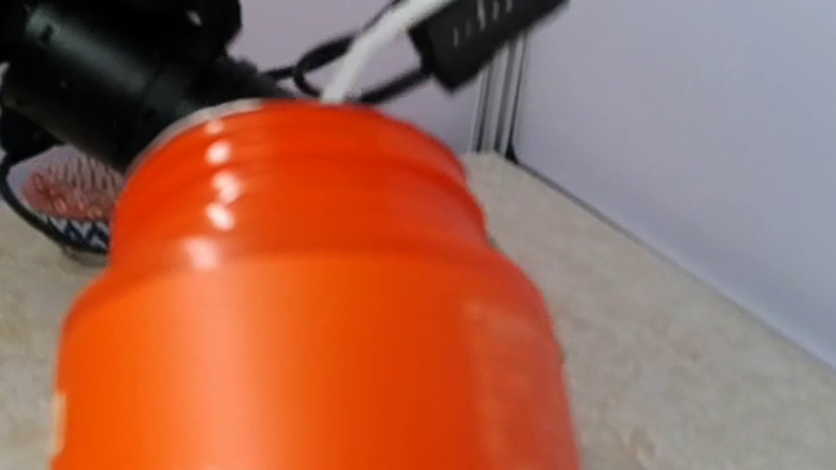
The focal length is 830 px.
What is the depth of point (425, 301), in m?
0.062
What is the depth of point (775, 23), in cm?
60.3
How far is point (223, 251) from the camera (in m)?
0.063
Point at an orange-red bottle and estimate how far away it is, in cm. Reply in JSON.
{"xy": [314, 435], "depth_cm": 5.5}
